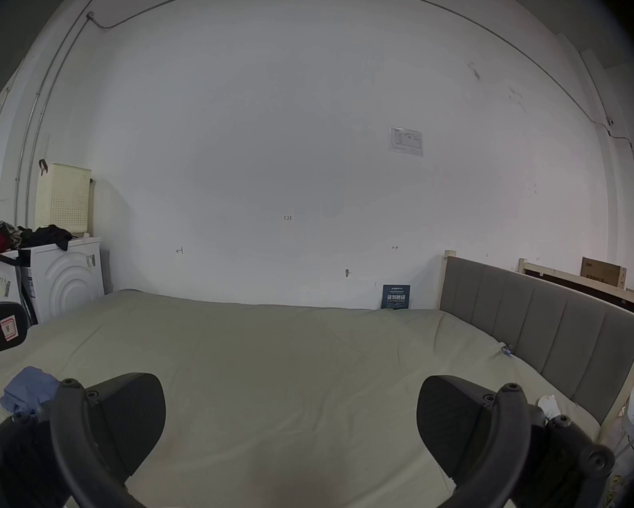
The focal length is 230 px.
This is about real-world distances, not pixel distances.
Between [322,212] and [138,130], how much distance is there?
53.04 inches

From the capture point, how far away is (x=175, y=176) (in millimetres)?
1113

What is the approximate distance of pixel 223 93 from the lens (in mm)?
1075

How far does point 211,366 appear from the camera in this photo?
550 millimetres

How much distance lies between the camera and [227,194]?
115.1cm

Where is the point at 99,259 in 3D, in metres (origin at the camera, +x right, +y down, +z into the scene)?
(-1.366, 0.010, 0.984)

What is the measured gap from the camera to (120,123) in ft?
3.350

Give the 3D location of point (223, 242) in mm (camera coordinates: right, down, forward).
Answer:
(-514, -67, 1176)

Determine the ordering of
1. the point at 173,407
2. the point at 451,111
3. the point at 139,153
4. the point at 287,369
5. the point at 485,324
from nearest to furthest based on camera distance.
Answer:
the point at 173,407 < the point at 287,369 < the point at 485,324 < the point at 139,153 < the point at 451,111

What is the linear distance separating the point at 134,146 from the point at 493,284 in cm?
212.5

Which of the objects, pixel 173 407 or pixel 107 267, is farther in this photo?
pixel 107 267

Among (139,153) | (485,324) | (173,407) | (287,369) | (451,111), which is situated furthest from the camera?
(451,111)

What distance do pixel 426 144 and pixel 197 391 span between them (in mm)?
1580

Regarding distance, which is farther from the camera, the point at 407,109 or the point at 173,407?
the point at 407,109

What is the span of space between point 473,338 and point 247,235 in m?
1.179

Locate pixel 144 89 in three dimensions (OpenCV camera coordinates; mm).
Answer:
(-1168, -1196, 1008)

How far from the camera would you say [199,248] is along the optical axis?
46.05 inches

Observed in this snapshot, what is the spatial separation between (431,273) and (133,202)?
1909 mm

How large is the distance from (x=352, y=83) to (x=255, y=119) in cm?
62.5

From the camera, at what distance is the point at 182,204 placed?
3.726ft

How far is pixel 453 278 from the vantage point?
1091 mm

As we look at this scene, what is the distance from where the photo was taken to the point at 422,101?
1159mm

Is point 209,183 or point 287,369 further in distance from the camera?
point 209,183
